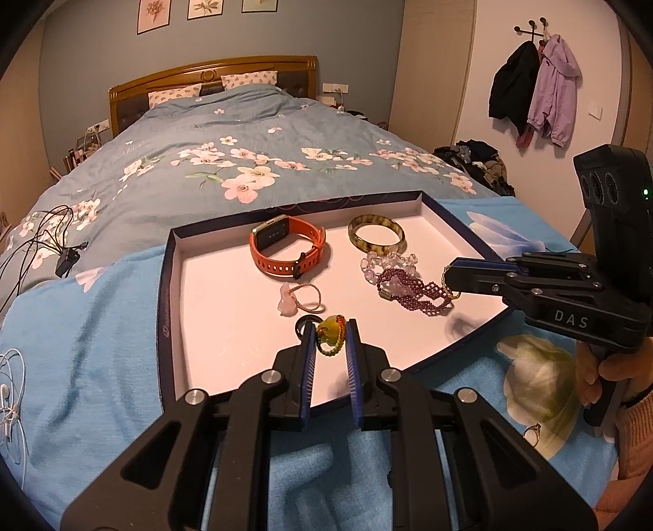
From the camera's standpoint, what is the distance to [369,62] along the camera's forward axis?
180.5 cm

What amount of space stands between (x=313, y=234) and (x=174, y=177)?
0.394 meters

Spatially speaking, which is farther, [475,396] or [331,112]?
[331,112]

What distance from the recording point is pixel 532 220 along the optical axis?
368mm

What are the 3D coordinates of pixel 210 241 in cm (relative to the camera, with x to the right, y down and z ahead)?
(-11.6, -2.2, 22.6)

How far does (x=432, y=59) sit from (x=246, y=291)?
2.392 metres

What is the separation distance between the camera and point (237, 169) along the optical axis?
1.601ft

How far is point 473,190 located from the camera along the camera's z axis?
0.638 m

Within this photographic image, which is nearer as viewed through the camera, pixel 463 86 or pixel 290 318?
pixel 290 318

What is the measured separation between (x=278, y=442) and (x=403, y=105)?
8.735 feet

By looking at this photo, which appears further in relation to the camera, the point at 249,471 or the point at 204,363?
the point at 204,363

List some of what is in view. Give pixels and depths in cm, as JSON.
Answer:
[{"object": "tray", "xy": [165, 294], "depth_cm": 15.7}]

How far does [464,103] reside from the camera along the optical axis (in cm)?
142.7

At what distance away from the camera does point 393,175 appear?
0.629m

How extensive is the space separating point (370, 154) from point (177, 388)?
842 millimetres

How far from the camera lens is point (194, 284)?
0.646 ft

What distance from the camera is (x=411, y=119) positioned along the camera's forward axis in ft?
6.609

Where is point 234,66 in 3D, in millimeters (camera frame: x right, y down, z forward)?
(-750, -1556, 1418)
